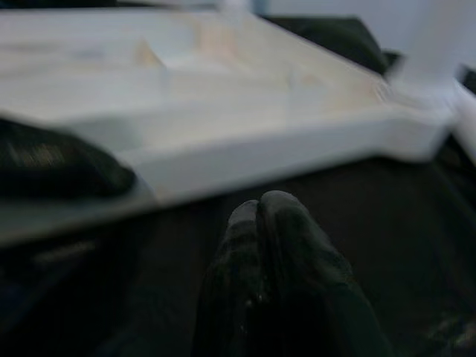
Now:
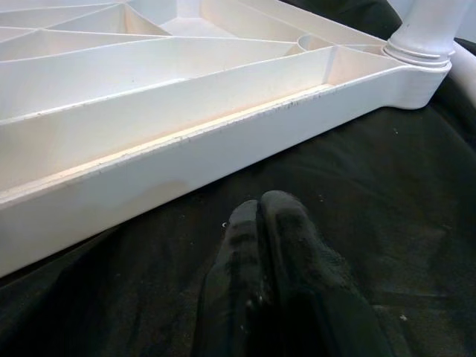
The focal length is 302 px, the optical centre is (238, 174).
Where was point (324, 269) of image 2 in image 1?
on the gripper
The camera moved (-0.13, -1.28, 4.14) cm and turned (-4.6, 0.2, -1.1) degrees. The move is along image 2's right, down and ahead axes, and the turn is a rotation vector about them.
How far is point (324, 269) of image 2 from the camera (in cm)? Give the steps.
Same point in image 1: it moves with the camera, so can't triangulate
Depth by eye ≈ 6.0 cm
